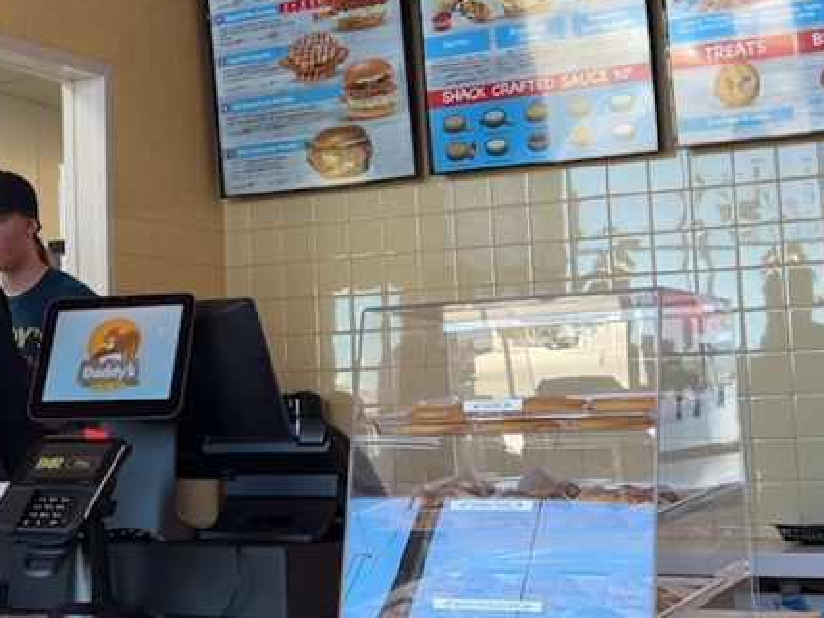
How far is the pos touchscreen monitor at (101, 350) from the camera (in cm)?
271.5
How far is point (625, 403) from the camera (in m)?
2.039
